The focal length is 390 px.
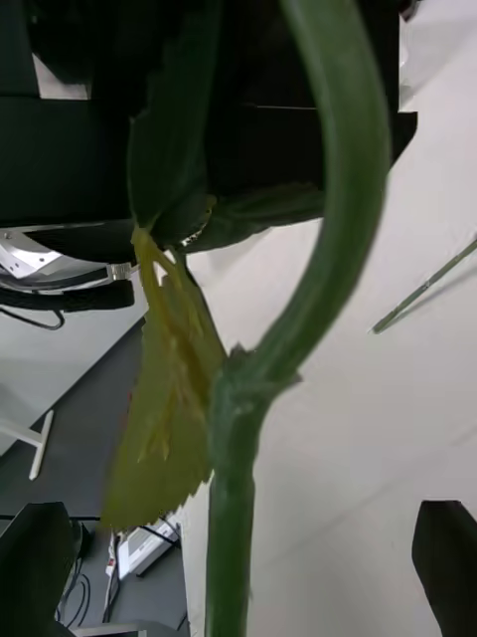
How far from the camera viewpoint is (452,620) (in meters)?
0.084

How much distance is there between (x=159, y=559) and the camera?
1406 mm

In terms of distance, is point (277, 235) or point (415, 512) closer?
point (415, 512)

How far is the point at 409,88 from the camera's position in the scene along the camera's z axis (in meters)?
0.562

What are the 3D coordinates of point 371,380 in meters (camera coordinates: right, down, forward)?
(0.117, 0.052, 0.331)

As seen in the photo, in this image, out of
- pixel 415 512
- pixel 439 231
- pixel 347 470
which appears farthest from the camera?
pixel 439 231

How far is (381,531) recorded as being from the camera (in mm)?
258

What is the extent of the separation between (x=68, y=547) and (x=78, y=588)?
1.927m

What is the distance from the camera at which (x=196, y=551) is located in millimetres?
357

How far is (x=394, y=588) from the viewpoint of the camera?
23.6 cm

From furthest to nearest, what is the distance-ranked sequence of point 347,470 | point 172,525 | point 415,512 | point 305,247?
point 172,525
point 305,247
point 347,470
point 415,512

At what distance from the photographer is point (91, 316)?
266.1 cm

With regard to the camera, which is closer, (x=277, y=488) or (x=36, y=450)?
(x=277, y=488)

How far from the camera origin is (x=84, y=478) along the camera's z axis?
2088mm

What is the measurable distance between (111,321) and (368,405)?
2593 mm

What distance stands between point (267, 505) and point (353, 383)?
0.127m

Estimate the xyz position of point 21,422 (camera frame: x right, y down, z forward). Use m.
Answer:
(-1.662, 0.804, 3.039)

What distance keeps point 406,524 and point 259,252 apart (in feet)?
1.390

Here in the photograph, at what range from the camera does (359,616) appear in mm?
240

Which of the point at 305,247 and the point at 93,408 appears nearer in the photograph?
the point at 305,247

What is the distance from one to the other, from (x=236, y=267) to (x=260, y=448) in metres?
0.323

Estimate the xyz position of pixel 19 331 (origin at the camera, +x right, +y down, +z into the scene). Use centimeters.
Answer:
(-142.8, 8.0, 259.0)

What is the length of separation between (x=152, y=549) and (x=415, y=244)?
1403mm
